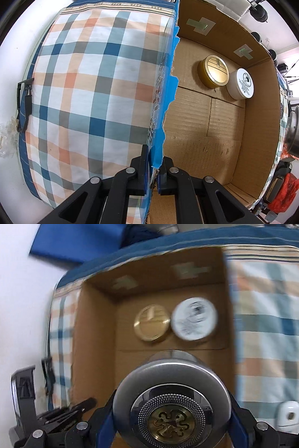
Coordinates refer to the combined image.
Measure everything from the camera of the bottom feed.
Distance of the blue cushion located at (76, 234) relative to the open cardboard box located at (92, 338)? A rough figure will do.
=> 24 inches.
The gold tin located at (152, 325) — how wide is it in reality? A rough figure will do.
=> 3 inches.
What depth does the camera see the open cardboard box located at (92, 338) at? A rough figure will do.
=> 12 inches.
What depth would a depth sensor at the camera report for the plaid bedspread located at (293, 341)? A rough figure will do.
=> 9 inches.
